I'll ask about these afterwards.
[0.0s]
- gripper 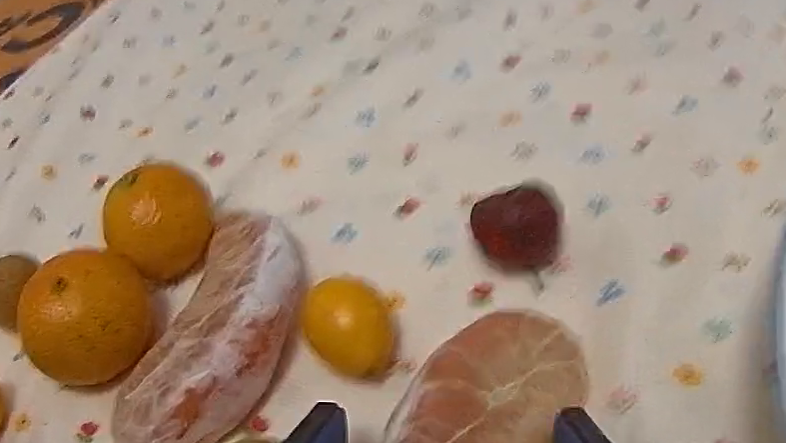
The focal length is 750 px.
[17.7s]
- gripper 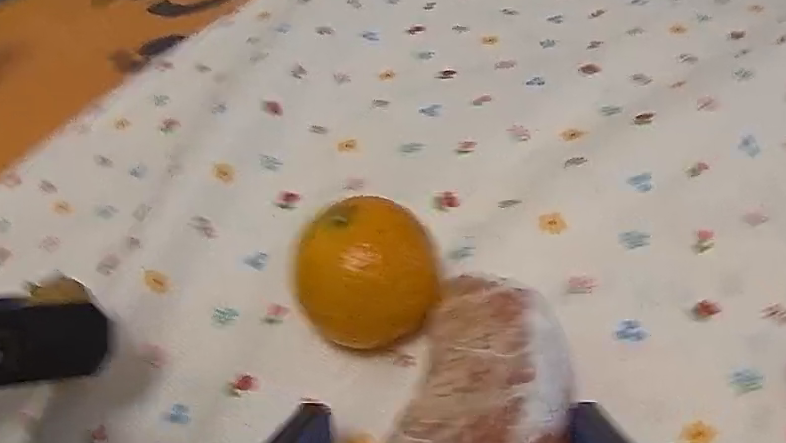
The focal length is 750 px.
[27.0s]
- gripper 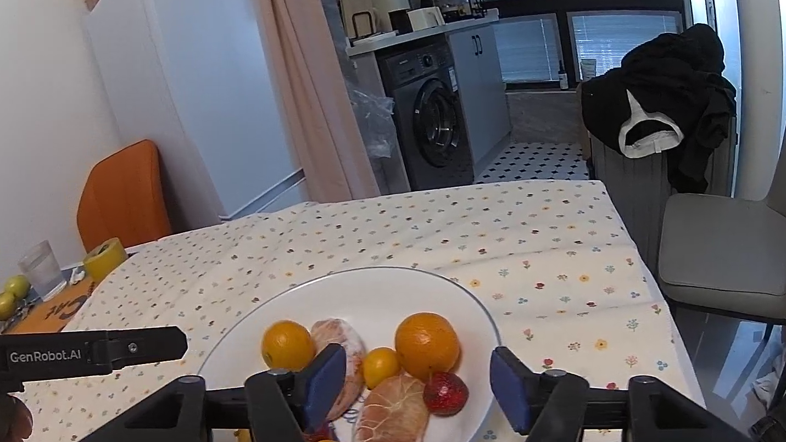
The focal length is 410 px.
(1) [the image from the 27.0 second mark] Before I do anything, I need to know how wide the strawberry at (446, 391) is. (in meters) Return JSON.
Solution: {"value_m": 0.026}
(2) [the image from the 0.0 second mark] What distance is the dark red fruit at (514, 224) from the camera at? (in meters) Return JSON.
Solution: {"value_m": 0.207}
